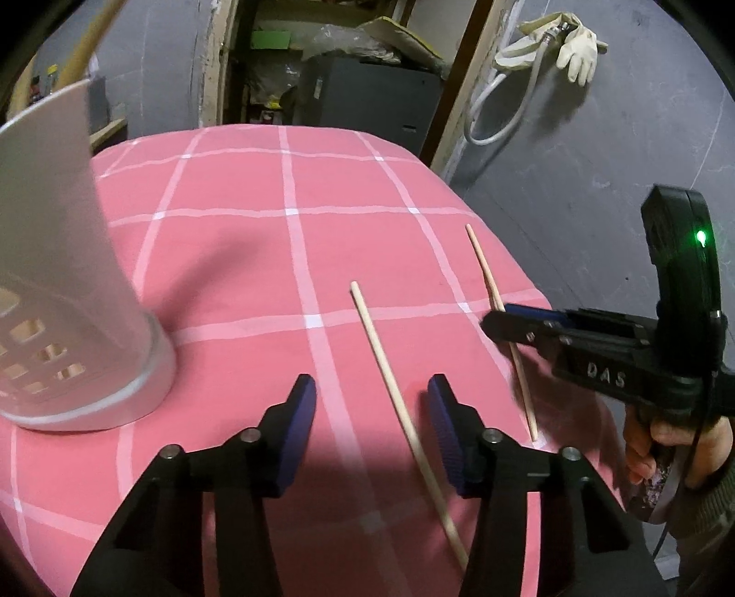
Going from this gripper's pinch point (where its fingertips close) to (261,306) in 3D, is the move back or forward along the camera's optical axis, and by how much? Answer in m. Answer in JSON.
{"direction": "forward", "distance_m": 0.019}

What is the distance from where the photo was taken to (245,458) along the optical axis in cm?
6.7

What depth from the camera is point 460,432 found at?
0.084 m

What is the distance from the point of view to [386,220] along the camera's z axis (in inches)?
8.88

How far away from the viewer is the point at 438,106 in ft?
2.486

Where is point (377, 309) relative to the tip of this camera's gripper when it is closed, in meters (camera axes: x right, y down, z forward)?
(0.005, -0.035, 0.037)

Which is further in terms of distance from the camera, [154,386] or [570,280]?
[570,280]

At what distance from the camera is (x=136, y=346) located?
3.13 inches

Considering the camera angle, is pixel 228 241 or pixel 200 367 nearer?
pixel 200 367

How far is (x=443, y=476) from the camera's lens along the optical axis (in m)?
0.114

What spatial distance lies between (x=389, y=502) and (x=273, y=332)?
0.333 feet

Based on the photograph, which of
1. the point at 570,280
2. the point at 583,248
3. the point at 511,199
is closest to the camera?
the point at 583,248

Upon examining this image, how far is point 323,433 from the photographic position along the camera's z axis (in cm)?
11.7

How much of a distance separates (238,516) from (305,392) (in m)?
0.064

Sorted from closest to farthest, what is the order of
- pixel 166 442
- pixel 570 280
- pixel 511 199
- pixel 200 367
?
pixel 166 442, pixel 200 367, pixel 570 280, pixel 511 199

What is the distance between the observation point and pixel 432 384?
4.69 inches

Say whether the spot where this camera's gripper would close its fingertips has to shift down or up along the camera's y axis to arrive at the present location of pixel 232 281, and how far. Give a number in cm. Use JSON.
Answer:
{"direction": "up", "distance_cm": 5.2}

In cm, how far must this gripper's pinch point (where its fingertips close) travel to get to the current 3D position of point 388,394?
1.3

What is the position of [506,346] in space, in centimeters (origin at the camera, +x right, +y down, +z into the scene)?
(9.3, 2.5, 17.6)

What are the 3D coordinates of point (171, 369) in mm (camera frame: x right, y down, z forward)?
(-91, 27, 104)

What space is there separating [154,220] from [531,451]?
0.845ft

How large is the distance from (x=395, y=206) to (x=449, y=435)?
20.6 centimetres

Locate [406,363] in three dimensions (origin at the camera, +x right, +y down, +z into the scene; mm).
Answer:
(20, 29, 149)

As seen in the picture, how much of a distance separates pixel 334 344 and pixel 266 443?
0.076 m

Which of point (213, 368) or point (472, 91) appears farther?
point (472, 91)

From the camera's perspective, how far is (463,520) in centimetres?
10.0

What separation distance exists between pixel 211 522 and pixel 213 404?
0.056 metres
